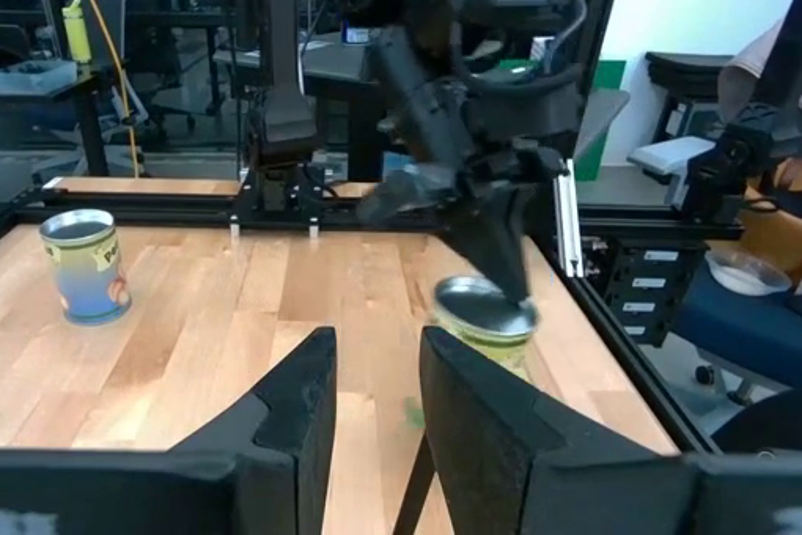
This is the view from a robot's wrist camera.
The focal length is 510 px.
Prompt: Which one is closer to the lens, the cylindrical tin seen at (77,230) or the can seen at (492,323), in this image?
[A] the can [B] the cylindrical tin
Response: A

